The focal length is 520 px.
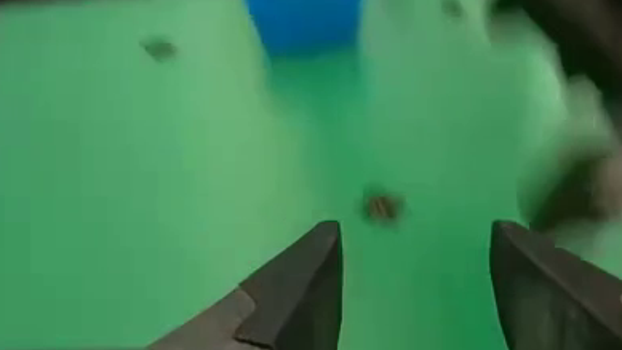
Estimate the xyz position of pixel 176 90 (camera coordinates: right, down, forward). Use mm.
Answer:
(-122, -78, 488)

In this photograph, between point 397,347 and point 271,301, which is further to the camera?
point 397,347

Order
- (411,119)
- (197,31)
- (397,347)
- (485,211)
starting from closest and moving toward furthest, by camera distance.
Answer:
1. (397,347)
2. (485,211)
3. (411,119)
4. (197,31)

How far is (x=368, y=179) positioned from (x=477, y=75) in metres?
0.171

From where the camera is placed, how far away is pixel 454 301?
0.289m

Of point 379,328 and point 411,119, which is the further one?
point 411,119

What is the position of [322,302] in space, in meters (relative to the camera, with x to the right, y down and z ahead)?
(0.002, 0.020, 0.083)

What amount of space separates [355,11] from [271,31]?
0.083 meters

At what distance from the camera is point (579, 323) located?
66 millimetres

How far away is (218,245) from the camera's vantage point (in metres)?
0.343

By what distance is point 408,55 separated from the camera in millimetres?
502

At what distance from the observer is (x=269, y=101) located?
18.21 inches

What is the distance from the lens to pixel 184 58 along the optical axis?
1.739 feet

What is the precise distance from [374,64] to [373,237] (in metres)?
0.216

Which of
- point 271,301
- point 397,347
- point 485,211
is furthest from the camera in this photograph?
point 485,211

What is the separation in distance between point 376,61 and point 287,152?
152 millimetres

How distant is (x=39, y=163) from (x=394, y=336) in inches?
12.17

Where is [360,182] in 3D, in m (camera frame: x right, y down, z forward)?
(0.037, 0.006, 0.375)

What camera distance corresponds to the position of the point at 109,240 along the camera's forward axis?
356mm

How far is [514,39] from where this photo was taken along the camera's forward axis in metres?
0.507

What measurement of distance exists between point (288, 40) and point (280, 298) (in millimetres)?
459

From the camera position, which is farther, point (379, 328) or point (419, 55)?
point (419, 55)

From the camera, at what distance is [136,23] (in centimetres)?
59.8
